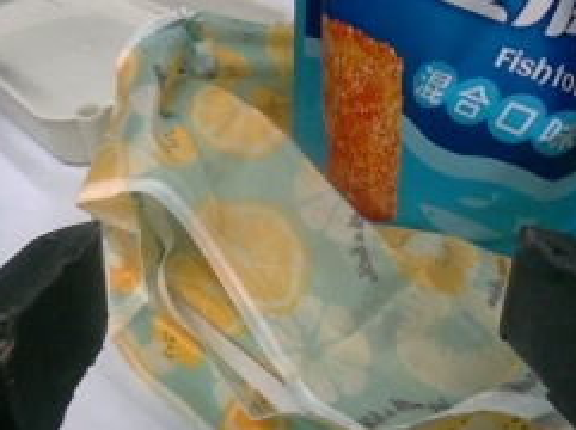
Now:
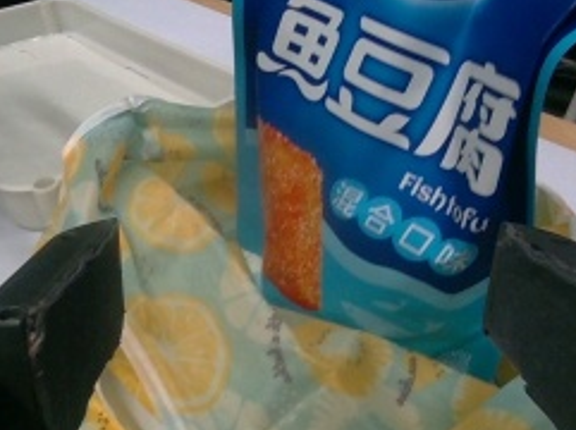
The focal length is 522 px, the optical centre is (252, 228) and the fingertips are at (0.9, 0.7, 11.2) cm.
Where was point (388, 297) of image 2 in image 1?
[478, 191]
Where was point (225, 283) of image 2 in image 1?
[299, 184]
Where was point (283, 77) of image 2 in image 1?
out of view
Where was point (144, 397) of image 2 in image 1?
[212, 314]
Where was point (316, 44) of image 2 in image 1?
out of view
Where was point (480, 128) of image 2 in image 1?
out of view
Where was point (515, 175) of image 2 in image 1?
out of view
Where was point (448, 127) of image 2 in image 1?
out of view
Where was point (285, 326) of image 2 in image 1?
[368, 224]
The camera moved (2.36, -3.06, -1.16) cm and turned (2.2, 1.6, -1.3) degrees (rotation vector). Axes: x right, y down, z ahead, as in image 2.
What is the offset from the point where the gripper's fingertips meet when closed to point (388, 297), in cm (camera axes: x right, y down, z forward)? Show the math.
Same point in image 1: (478, 191)
Lens distortion: small
Without the rotation = (478, 191) rotated by (-2.2, -1.6, 1.3) degrees = (461, 216)
Disparity in y = 216 - 297 = -81 px
Pixels from centre = 216 - 228 = -12 px
Depth = (focal length · move down - pixels from centre · move ahead) / disparity = (522 · (-3.06) - (-12) · (-1.16)) / (-81) = (-1597.32 - 13.92) / (-81) = -1611.24 / (-81) = 19.9 cm
Right of the camera = (x - centre x) · depth / focal length = (388 - 252) · 19.9 / 522 = 5.2 cm
Down from the camera = (y - centre y) · depth / focal length = (297 - 228) · 19.9 / 522 = 2.6 cm
Offset = (right, down, depth) - fingertips = (5.2, 2.6, 19.9) - (0.9, 0.7, 11.2) = (4.3, 1.9, 8.7) cm
Would closing now pinch that exact spot? no
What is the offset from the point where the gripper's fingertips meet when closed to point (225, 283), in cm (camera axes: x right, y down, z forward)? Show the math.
Same point in image 1: (299, 184)
Lens distortion: small
Without the rotation = (299, 184) rotated by (-2.2, -1.6, 1.3) degrees = (285, 205)
Disparity in y = 205 - 283 = -78 px
Pixels from centre = 205 - 228 = -23 px
Depth = (focal length · move down - pixels from centre · move ahead) / disparity = (522 · (-3.06) - (-23) · (-1.16)) / (-78) = (-1597.32 - 26.68) / (-78) = -1624 / (-78) = 20.8 cm
Right of the camera = (x - centre x) · depth / focal length = (225 - 252) · 20.8 / 522 = -1.1 cm
Down from the camera = (y - centre y) · depth / focal length = (283 - 228) · 20.8 / 522 = 2.2 cm
Offset = (right, down, depth) - fingertips = (-1.1, 2.2, 20.8) - (0.9, 0.7, 11.2) = (-2.0, 1.5, 9.6) cm
Would closing now pinch that exact spot? no
